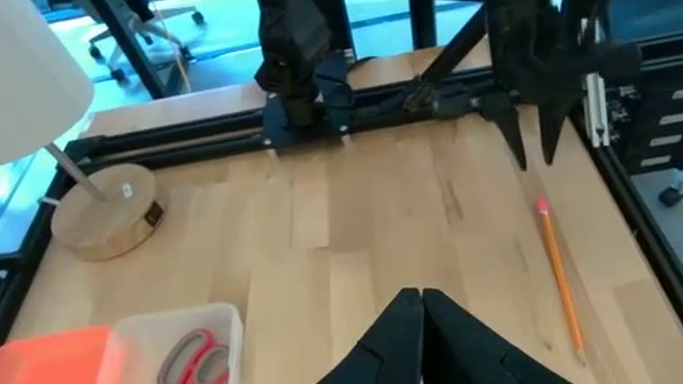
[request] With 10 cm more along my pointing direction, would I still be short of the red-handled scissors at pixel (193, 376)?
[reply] yes
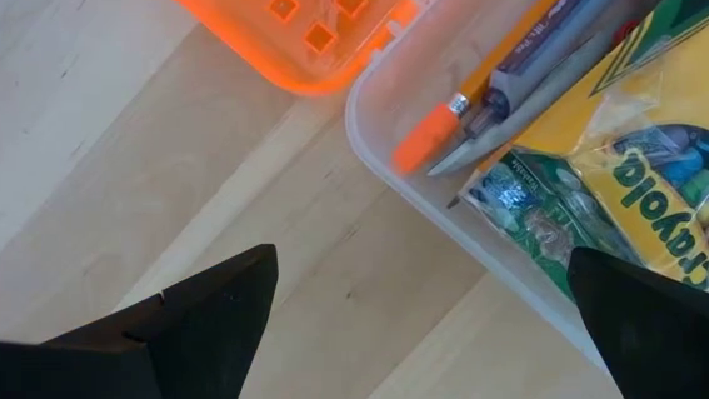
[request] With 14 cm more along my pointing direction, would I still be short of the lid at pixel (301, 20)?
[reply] no
